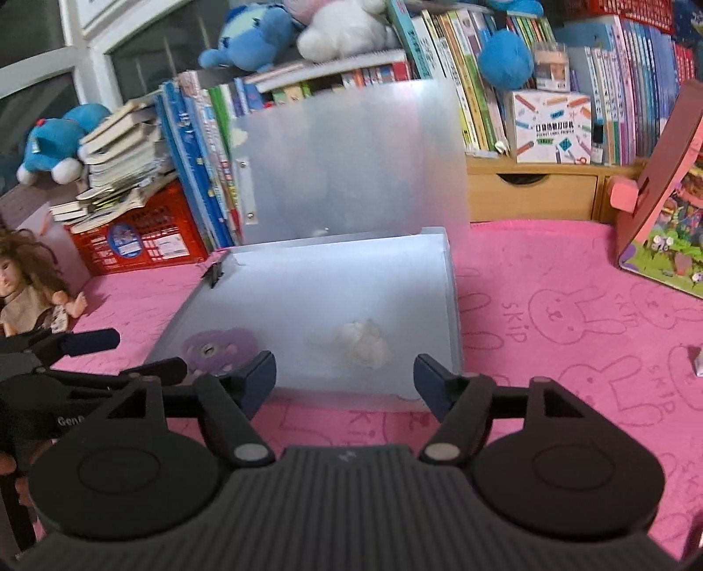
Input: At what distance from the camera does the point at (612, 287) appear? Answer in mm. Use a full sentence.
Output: The z-distance from the camera to the point at (612, 287) is 280mm.
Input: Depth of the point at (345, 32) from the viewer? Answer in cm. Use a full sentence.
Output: The point at (345, 32) lies at roughly 34.5cm from the camera.
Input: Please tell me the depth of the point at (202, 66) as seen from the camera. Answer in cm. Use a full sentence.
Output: The point at (202, 66) lies at roughly 37.7cm from the camera.
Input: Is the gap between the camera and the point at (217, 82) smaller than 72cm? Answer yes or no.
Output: yes
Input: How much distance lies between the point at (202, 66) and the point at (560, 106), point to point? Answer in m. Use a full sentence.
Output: The distance separating the point at (202, 66) and the point at (560, 106) is roughly 0.505m.
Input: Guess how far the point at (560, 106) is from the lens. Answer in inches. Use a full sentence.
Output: The point at (560, 106) sits 12.2in from the camera.
